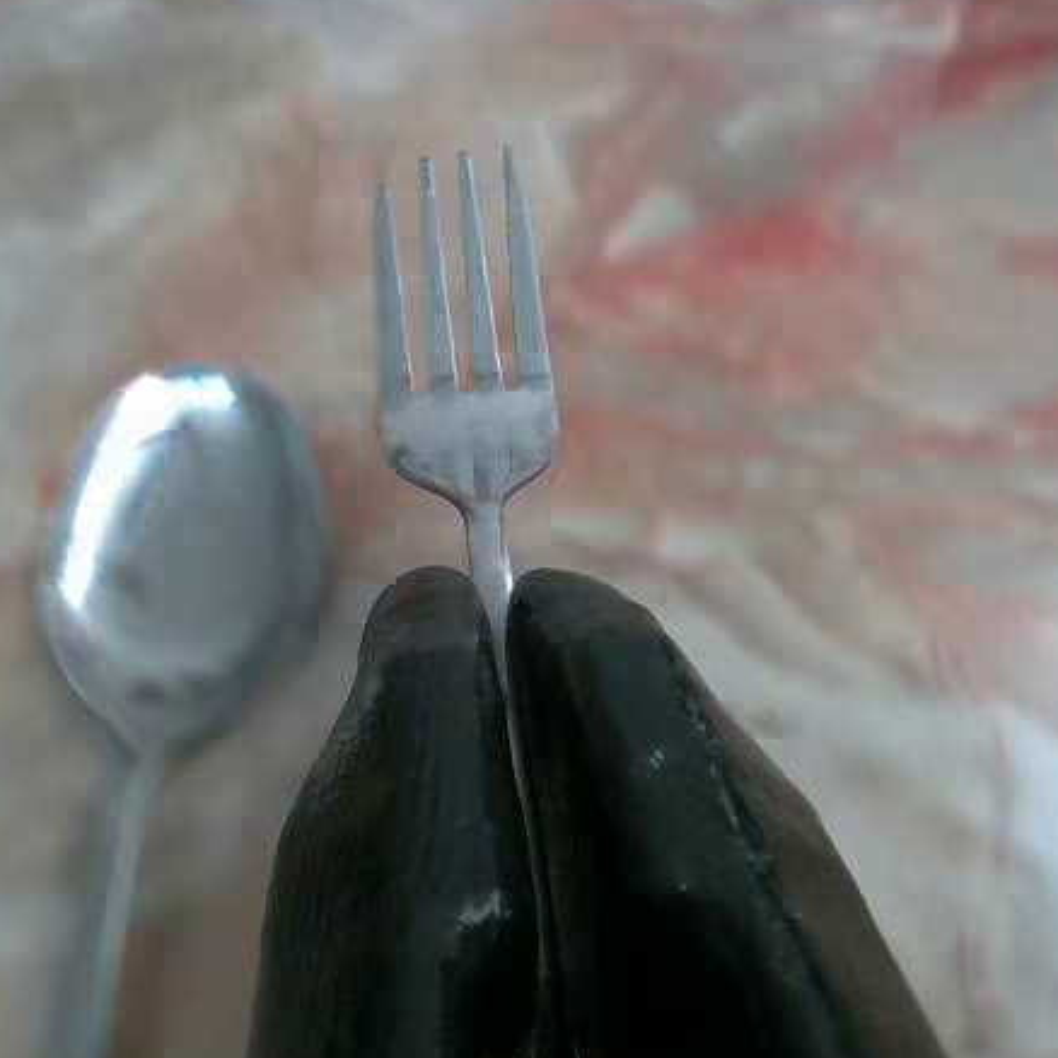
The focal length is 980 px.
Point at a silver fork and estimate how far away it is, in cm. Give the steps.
Position in the image: (474, 443)
Opposite edges: (383, 422), (556, 403)
Size in pixels = sqrt((556 - 383)**2 + (422 - 403)**2) = 174 px
Actual size ~ 2.4 cm
Distance = focal length * actual size / size in pixels = 980 * 2.4 / 174 = 13.5 cm
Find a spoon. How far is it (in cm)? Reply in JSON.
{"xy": [184, 568], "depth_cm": 13.4}
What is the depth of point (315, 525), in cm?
14.7
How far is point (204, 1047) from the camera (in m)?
0.11
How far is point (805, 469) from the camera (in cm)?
15.8
